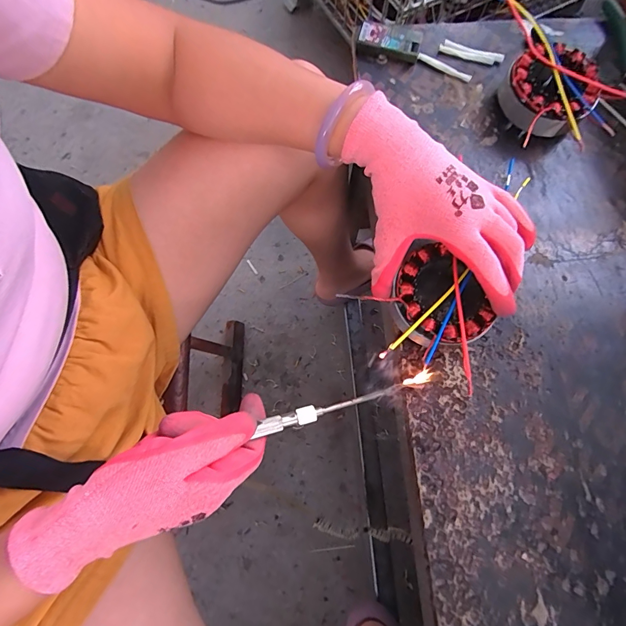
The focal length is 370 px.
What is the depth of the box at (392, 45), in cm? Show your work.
Edges: (357, 36), (419, 49)
True size ~ 6.9 cm
Size in the image = sqrt((419 - 357)**2 + (49 - 36)**2) = 63 px
Distance = focal length * true size / size in the image = 370 * 6.9 / 63 = 40.5 cm
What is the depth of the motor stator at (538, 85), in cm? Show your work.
Edges: (496, 96), (601, 96)
True size ~ 10.6 cm
Size in the image = 601 - 496 = 105 px
Distance = focal length * true size / size in the image = 370 * 10.6 / 105 = 37.4 cm
